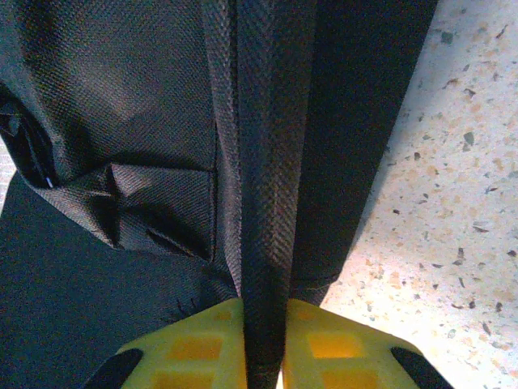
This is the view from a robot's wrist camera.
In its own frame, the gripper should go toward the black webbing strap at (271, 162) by 0 cm right and 5 cm up.
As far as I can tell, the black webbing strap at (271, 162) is 6 cm from the camera.
